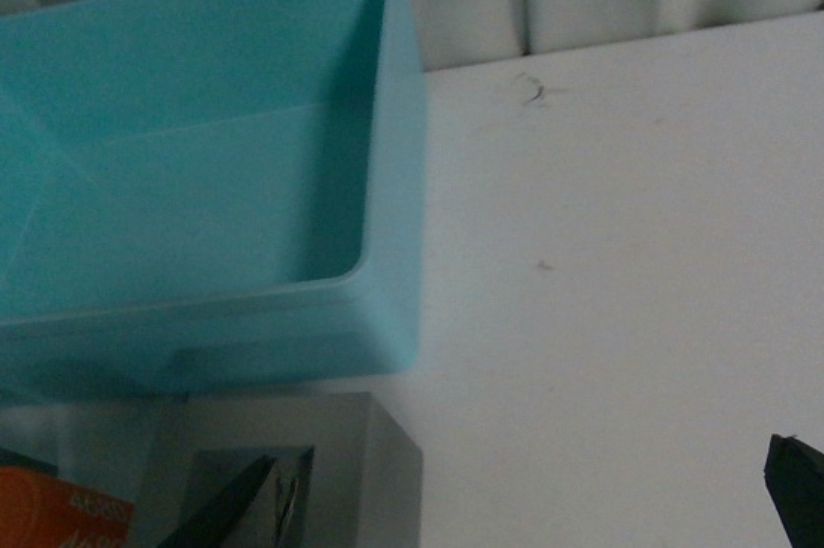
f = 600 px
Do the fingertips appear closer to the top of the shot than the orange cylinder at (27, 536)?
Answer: Yes.
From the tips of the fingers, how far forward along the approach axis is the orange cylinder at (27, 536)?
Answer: About 8 cm.
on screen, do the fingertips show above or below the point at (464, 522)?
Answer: Above.
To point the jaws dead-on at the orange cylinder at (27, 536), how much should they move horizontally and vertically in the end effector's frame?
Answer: Left: 17 cm, down: 11 cm.
